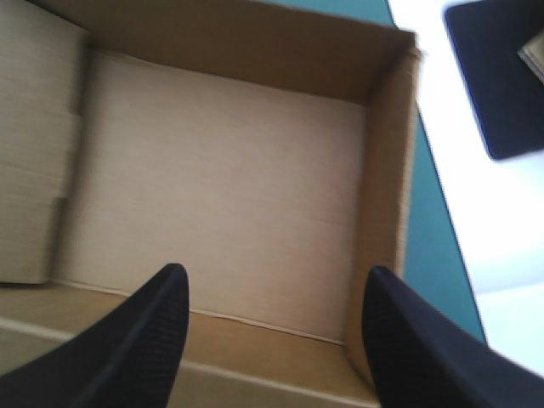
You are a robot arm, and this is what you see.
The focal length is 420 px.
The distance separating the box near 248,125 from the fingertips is 0.223 meters.
